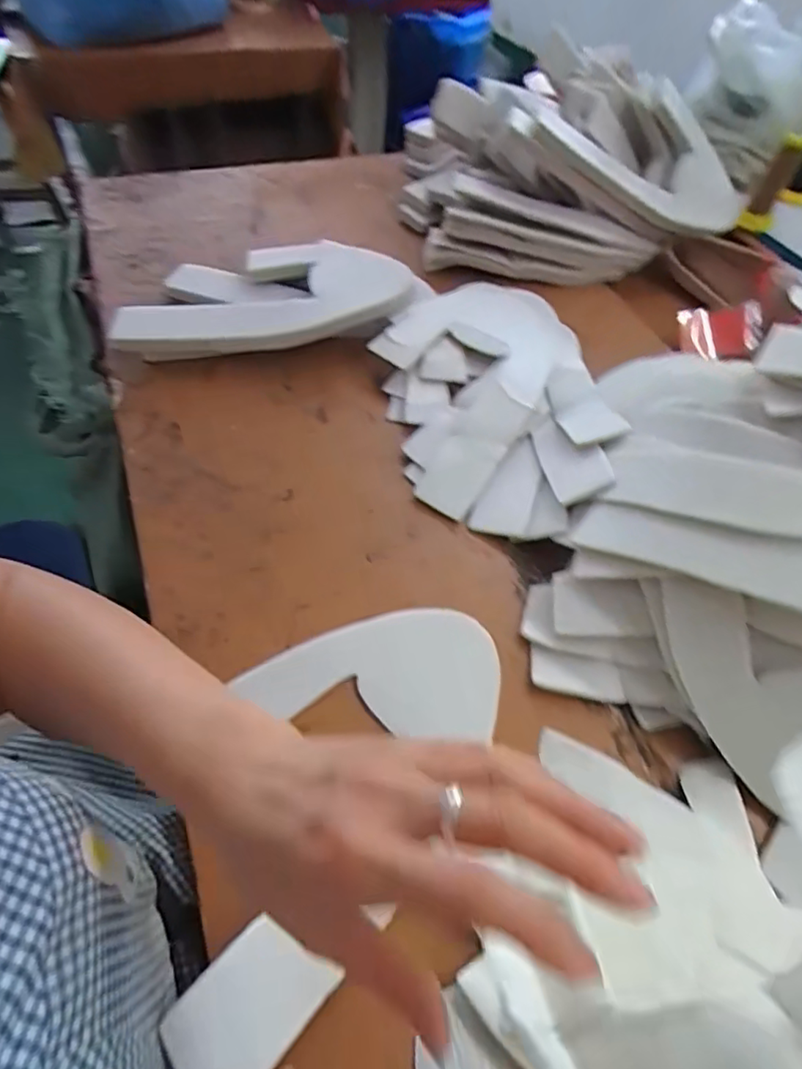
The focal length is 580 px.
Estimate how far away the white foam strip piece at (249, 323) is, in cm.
74.0
